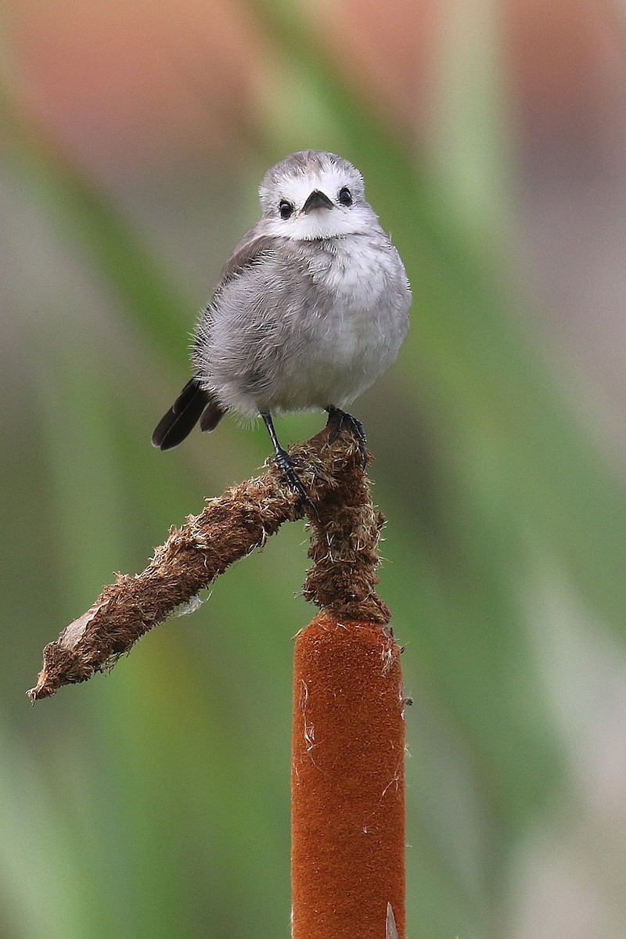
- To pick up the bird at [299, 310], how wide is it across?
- 40 mm
